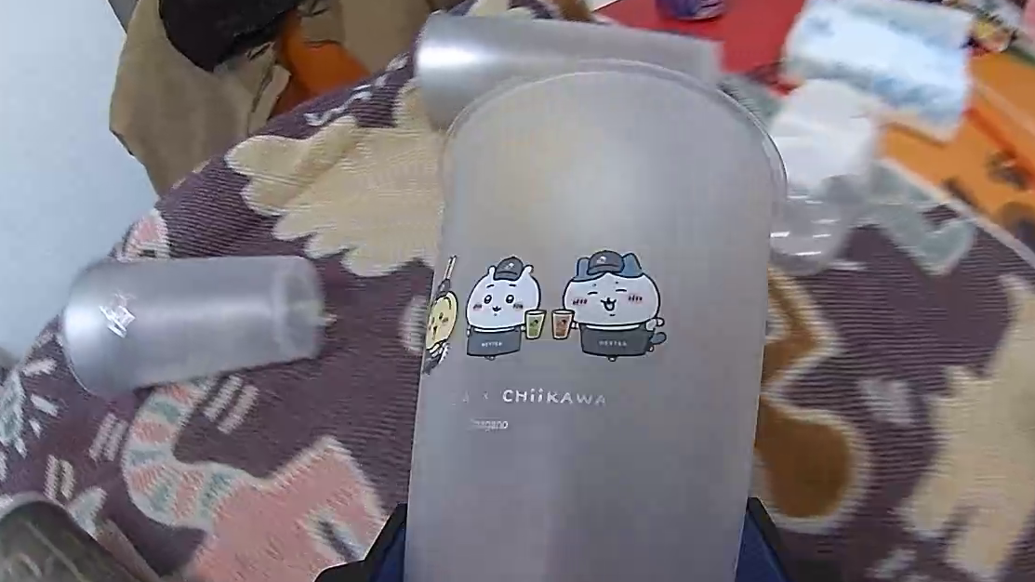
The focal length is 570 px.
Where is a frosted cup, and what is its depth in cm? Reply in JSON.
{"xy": [582, 447], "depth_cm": 8.6}
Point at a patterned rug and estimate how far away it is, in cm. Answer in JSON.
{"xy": [944, 443], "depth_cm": 23.1}
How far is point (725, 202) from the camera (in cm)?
10.2
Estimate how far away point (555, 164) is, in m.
0.10
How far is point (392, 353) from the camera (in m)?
0.29
